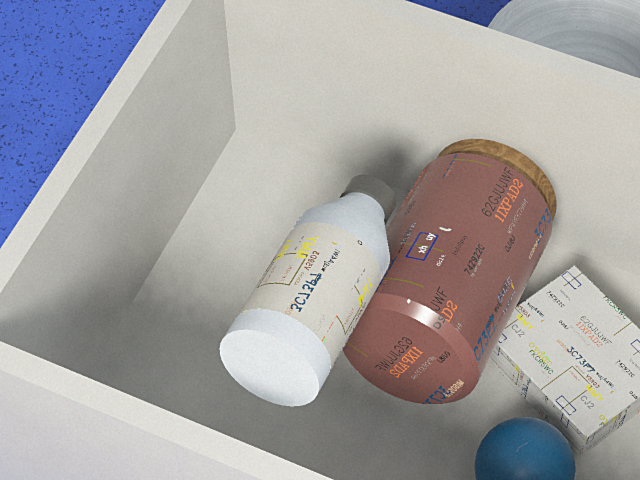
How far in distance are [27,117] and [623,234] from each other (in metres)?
0.41

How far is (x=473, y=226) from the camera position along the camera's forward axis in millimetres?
868

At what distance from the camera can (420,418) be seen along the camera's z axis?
36.09 inches

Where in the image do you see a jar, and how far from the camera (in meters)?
[453,272], 0.846 meters

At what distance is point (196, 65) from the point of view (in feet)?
3.02

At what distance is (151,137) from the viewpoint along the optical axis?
893 mm

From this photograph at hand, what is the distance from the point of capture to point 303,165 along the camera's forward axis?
1018 millimetres

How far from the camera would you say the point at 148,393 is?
3.043 ft

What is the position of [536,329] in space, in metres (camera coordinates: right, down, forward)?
(0.130, 0.054, 0.916)

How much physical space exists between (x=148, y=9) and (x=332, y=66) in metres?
0.22

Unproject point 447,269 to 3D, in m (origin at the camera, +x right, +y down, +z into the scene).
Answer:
(0.070, 0.016, 0.846)

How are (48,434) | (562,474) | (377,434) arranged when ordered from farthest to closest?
(377,434) > (562,474) > (48,434)

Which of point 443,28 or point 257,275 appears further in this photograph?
point 257,275

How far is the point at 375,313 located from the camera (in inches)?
33.12

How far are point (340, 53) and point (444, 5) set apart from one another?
20.2cm

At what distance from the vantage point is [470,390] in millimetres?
860

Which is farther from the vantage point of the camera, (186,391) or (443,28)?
(186,391)

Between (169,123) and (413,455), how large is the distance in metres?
0.24
